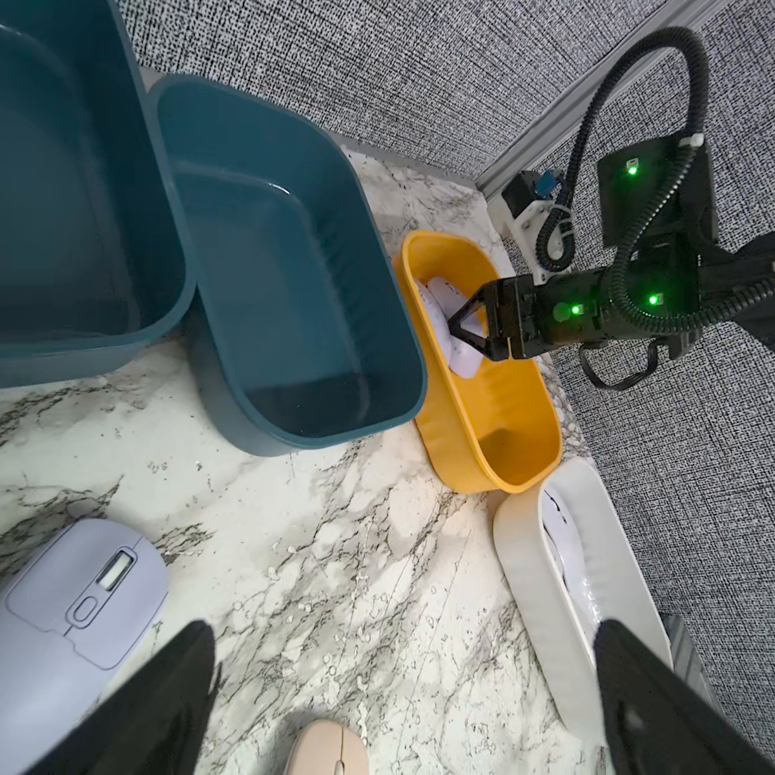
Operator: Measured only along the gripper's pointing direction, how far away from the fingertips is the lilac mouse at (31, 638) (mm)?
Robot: 47 mm
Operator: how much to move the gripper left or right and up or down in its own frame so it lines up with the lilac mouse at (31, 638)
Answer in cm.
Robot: left by 14.0 cm, then down by 6.5 cm
